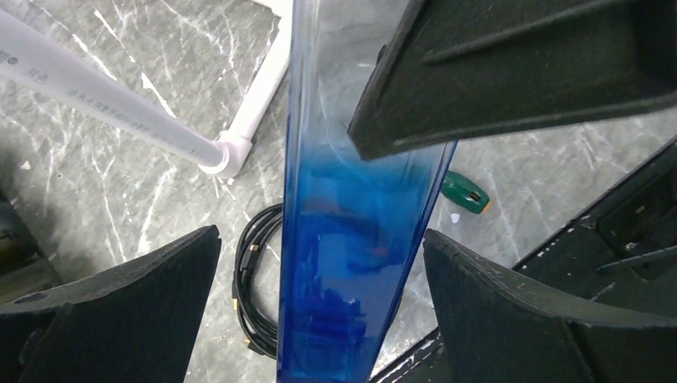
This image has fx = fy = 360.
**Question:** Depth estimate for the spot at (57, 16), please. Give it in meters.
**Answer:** Approximately 0.443 m

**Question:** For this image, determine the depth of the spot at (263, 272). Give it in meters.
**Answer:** Approximately 0.376 m

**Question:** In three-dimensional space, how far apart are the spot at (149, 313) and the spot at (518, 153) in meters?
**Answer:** Approximately 0.369 m

